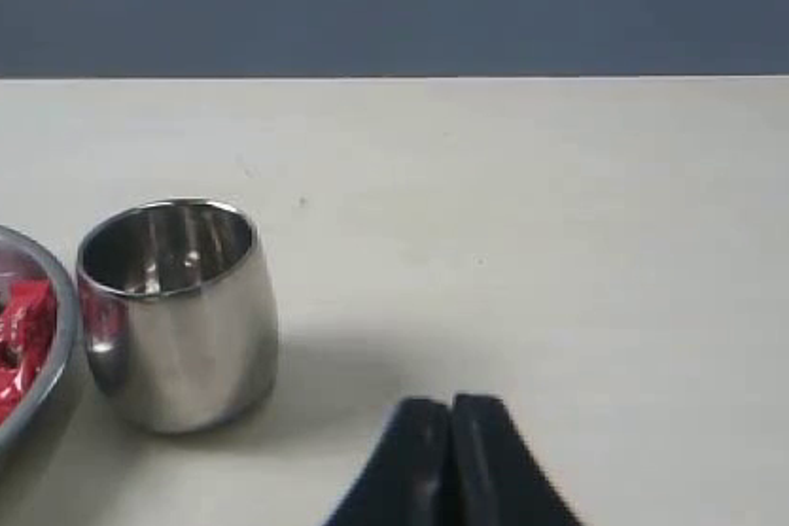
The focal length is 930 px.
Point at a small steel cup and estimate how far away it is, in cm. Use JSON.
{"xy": [178, 309], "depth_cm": 33.3}
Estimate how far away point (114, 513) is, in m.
0.344
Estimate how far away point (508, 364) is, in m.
0.416
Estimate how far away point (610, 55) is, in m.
0.976
